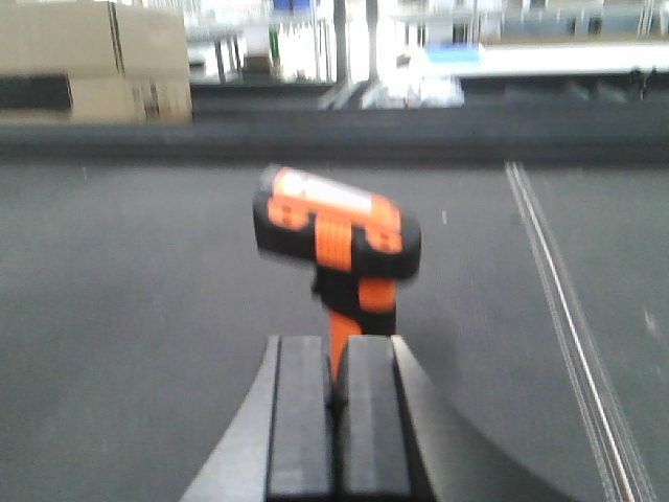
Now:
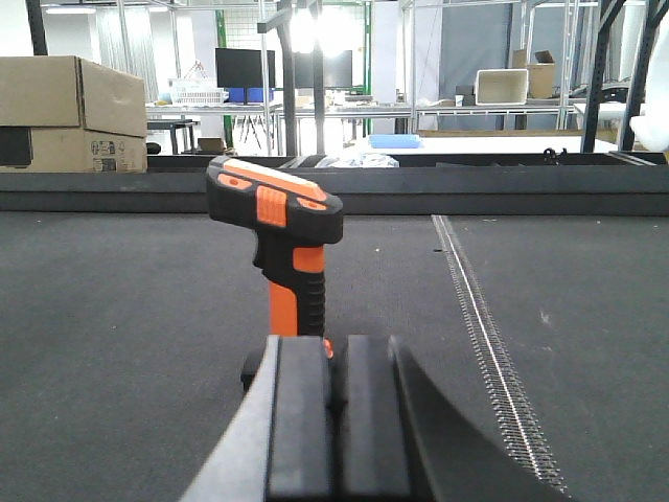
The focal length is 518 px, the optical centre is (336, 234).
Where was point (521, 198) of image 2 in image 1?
[611, 146]
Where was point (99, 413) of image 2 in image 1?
[149, 446]
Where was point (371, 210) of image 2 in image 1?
[434, 161]
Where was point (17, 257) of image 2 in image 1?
[64, 225]
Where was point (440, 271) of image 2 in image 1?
[518, 248]
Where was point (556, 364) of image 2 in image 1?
out of view
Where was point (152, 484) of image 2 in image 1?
out of view
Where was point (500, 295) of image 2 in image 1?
[593, 286]
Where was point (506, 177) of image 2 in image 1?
[595, 121]
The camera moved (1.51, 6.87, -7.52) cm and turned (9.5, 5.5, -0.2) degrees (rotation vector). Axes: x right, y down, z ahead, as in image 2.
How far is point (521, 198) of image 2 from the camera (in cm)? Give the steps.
Match in image 1: (611, 146)
Lens distortion: small
Without the rotation = (611, 146) rotated by (-9.5, -5.5, 0.2) degrees = (547, 236)
Parallax in y = 236 − 198 = 38 px
Pixels from centre = 236 − 234 = 2 px
Depth = (focal length × move down − pixels from centre × move ahead) / parallax = (518 × 6.87 − 2 × (-7.52)) / 38 = (3558.66 − (-15.04)) / 38 = 3573.7 / 38 = 94.0 cm
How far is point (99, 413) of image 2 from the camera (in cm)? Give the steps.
Match in image 1: (149, 446)
Lens distortion: small
Without the rotation = (149, 446) rotated by (-9.5, -5.5, 0.2) degrees = (69, 566)
Parallax in y = 566 − 413 = 153 px
Pixels from centre = 566 − 234 = 332 px
Depth = (focal length × move down − pixels from centre × move ahead) / parallax = (518 × 6.87 − 332 × (-7.52)) / 153 = (3558.66 − (-2496.64)) / 153 = 6055.3 / 153 = 39.6 cm
